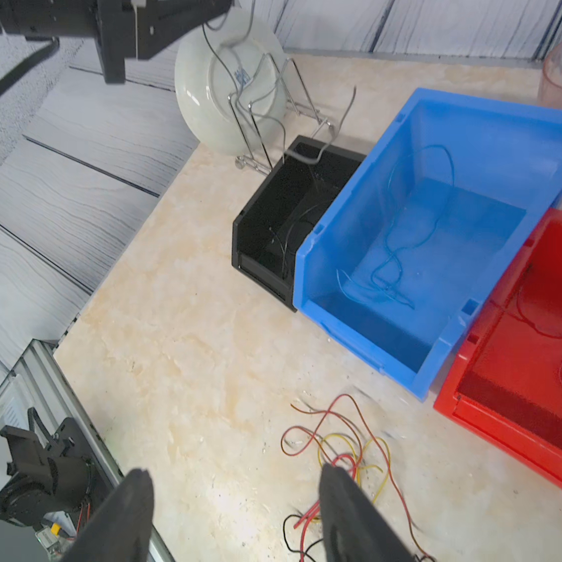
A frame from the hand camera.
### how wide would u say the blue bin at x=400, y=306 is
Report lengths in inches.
approx. 6 inches

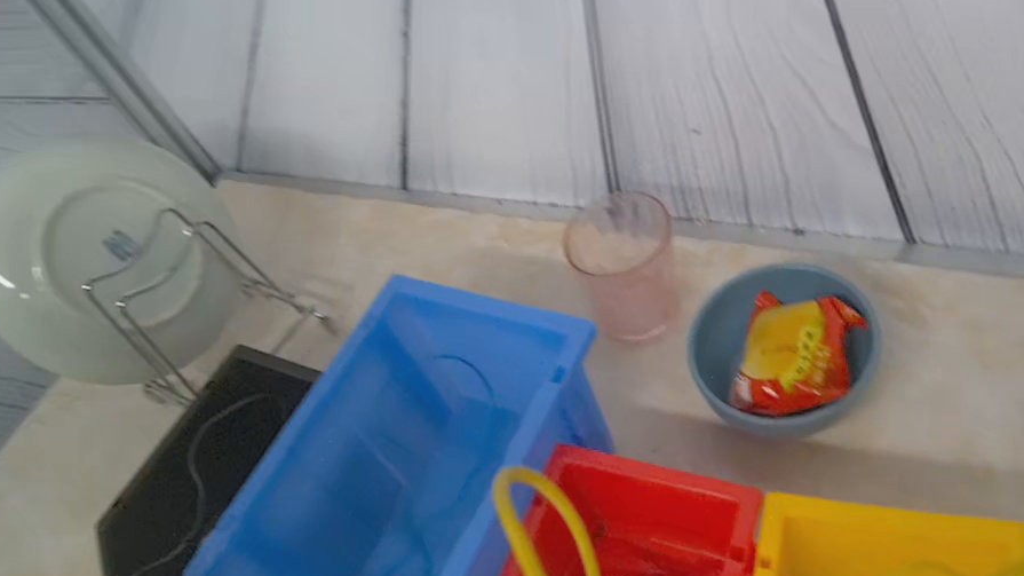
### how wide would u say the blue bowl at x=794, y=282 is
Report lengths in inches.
approx. 5 inches

